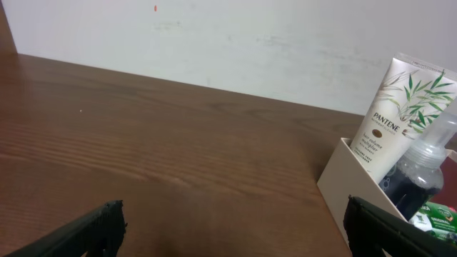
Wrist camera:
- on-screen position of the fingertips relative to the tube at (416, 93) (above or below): below
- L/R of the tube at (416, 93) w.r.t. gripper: right
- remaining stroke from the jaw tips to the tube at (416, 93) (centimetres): 15.7
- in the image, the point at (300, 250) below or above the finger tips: below
